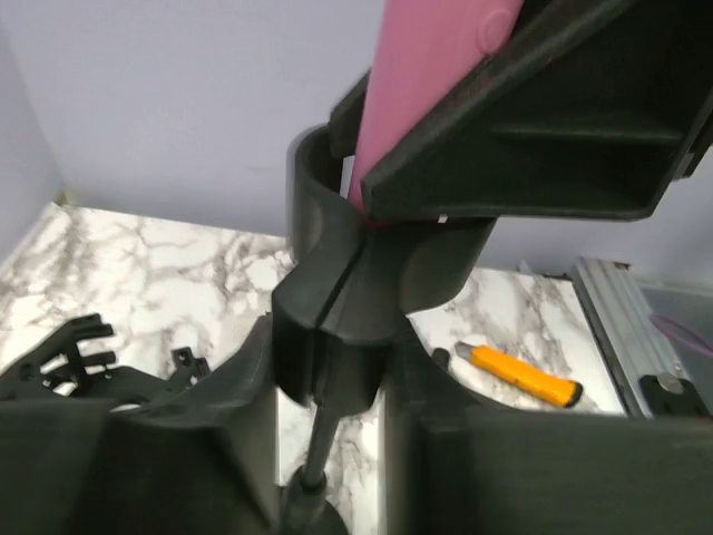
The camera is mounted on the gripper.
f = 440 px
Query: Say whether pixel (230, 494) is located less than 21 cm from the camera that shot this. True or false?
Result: true
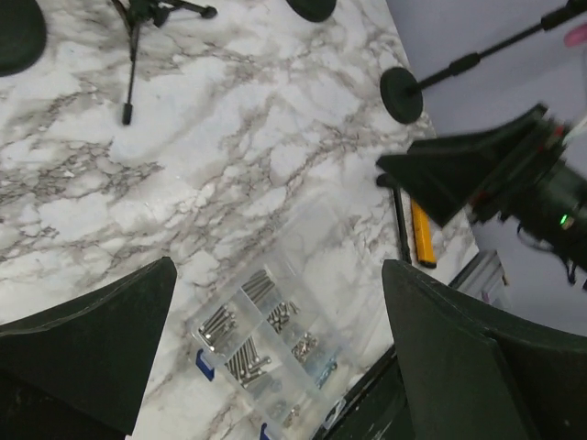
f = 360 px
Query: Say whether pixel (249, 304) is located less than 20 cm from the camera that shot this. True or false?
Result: false
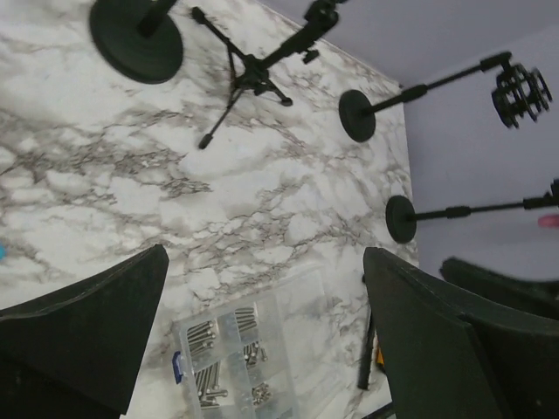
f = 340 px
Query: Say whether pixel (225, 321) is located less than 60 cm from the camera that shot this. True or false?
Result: true
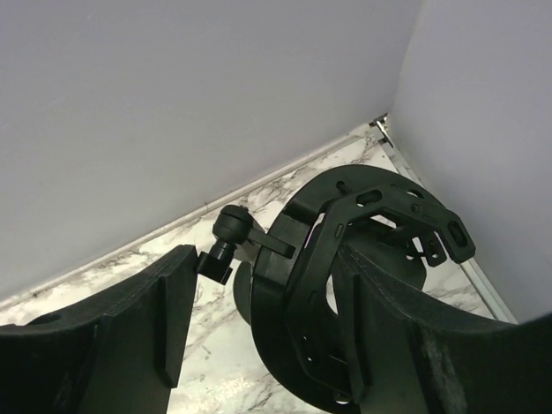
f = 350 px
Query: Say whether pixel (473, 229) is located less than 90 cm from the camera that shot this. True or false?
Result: true
